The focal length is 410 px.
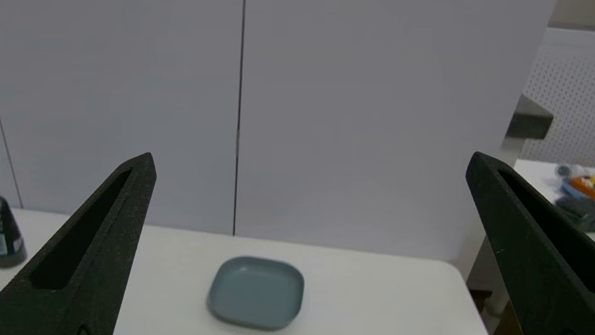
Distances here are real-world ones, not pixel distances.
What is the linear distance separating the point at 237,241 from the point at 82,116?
13.00 inches

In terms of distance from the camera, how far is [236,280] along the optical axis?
624 mm

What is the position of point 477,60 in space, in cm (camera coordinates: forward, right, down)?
(56.9, 24.2, -14.4)

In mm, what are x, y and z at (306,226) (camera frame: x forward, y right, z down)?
(712, 14, 104)

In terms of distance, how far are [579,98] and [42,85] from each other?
151.1 centimetres

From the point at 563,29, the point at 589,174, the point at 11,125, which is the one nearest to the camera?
the point at 11,125

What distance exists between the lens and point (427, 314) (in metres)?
0.61

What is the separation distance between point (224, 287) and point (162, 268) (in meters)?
0.11

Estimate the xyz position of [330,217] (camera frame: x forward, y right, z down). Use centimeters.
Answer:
(70.1, 5.5, 8.6)

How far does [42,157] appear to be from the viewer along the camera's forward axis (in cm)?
67.2

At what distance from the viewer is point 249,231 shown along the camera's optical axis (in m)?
0.72

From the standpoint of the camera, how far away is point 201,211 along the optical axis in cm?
70.9

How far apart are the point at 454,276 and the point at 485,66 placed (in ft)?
1.14

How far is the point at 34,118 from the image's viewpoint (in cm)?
64.0

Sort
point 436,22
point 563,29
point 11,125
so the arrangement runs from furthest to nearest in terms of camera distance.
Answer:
1. point 563,29
2. point 11,125
3. point 436,22

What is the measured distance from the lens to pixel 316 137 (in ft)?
2.07

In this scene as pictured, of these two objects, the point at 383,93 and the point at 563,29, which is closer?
the point at 383,93

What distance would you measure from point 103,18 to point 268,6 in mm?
234

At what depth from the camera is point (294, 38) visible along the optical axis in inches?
22.20

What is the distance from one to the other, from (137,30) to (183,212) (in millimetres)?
311

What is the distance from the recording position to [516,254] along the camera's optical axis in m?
0.09

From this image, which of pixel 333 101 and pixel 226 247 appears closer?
pixel 333 101

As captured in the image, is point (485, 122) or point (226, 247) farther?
point (226, 247)
